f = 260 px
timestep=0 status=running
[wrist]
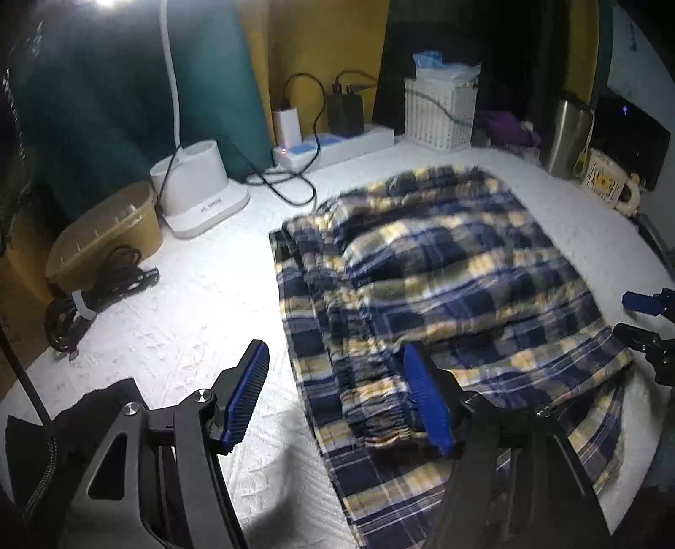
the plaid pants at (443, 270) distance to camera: 0.15 meters
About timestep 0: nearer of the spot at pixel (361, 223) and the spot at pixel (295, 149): the spot at pixel (361, 223)
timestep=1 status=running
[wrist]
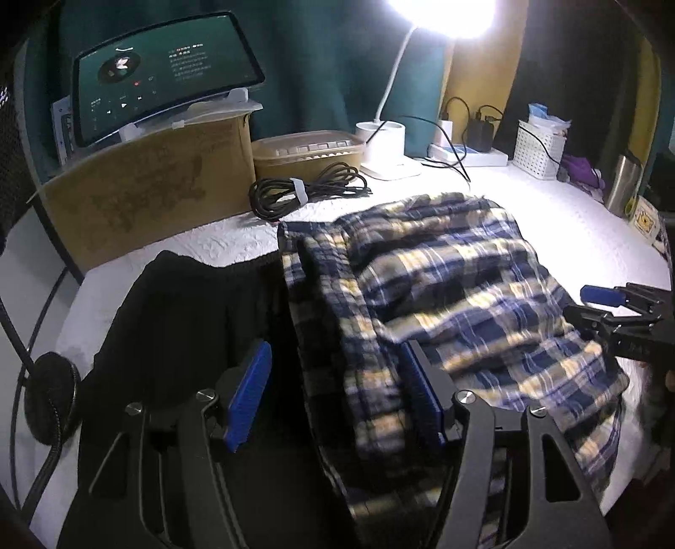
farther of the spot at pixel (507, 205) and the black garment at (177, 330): the spot at pixel (507, 205)
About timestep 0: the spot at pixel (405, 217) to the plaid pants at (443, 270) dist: 0.05 meters
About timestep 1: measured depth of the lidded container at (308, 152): 0.30 meters
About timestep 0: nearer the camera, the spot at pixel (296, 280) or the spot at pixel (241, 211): the spot at pixel (296, 280)
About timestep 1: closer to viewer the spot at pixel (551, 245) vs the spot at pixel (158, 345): the spot at pixel (158, 345)
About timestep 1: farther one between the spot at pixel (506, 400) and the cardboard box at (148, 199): the cardboard box at (148, 199)
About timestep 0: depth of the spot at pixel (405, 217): 0.17 meters
